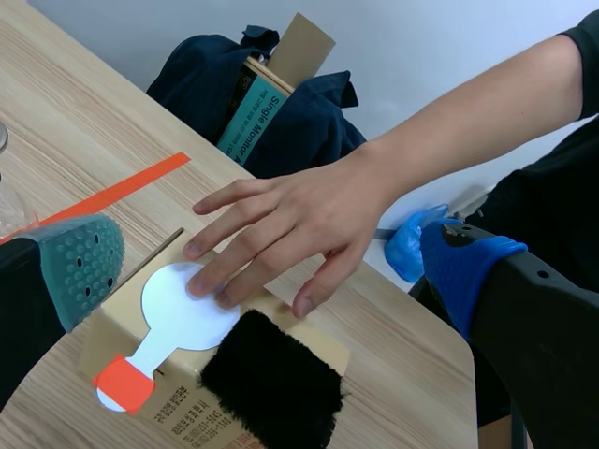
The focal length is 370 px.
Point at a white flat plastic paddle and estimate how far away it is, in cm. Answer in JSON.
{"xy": [182, 313], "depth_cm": 24.9}
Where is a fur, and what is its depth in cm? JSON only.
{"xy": [272, 383], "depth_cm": 24.3}
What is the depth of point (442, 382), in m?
0.491
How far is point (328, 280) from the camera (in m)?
0.275
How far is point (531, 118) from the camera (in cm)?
33.2
